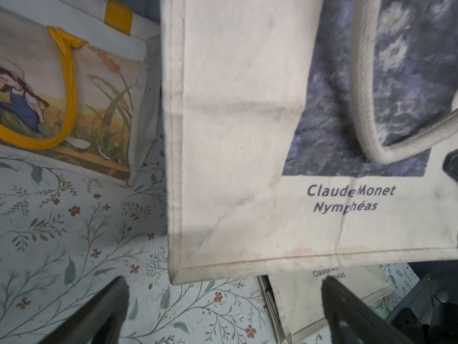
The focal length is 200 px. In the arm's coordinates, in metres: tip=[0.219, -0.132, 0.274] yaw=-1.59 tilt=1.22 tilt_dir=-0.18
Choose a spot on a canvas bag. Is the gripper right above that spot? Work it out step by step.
Canvas bag: pixel (256, 157)
Going straight down, the gripper lands at: (151, 333)
Offset right in the image ~ 0.016 m
Offset up in the image ~ 0.071 m
Image right, in the arm's axes = (cos(yaw), sin(yaw)) = (cos(-1.59), sin(-1.59)) = (-0.019, -1.000)
Image up, in the arm's axes = (-sin(yaw), cos(yaw)) = (1.000, -0.019)
Move = offset right * image right + offset up * image up = 0.016 * (-0.019, -1.000) + 0.071 * (1.000, -0.019) = (0.071, -0.017) m
Target = tip + move = (0.219, -0.132) + (0.071, -0.017) = (0.290, -0.149) m
Length of the move = sqrt(0.071**2 + (-0.017)**2) = 0.073 m
Lined up (within 0.02 m)? 0.073 >= 0.02, so no
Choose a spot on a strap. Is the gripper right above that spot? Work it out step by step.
Strap: pixel (67, 41)
Going straight down, the gripper lands at: (151, 333)
Offset right in the image ~ -0.163 m
Offset up in the image ~ 0.206 m
Image right, in the arm's axes = (cos(yaw), sin(yaw)) = (cos(-1.59), sin(-1.59)) = (-0.019, -1.000)
Image up, in the arm's axes = (-sin(yaw), cos(yaw)) = (1.000, -0.019)
Move = offset right * image right + offset up * image up = -0.163 * (-0.019, -1.000) + 0.206 * (1.000, -0.019) = (0.209, 0.159) m
Target = tip + move = (0.219, -0.132) + (0.209, 0.159) = (0.428, 0.027) m
Length of the move = sqrt(0.209**2 + 0.159**2) = 0.263 m
Lined up (within 0.02 m)? 0.263 >= 0.02, so no
